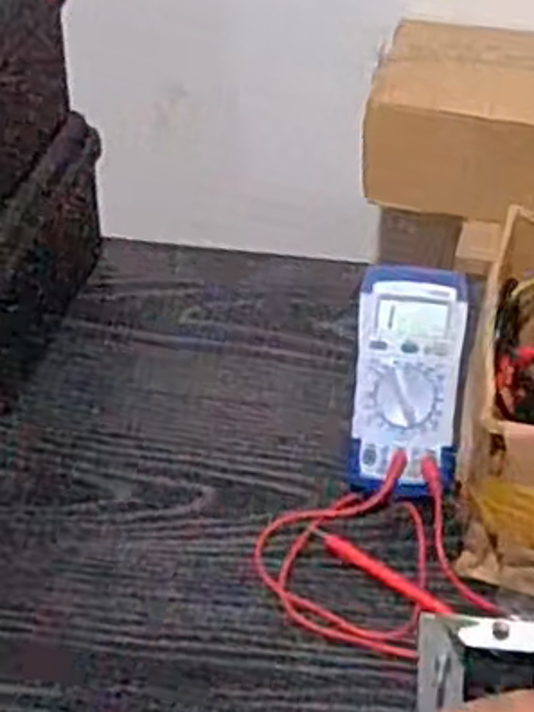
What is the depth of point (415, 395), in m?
0.667
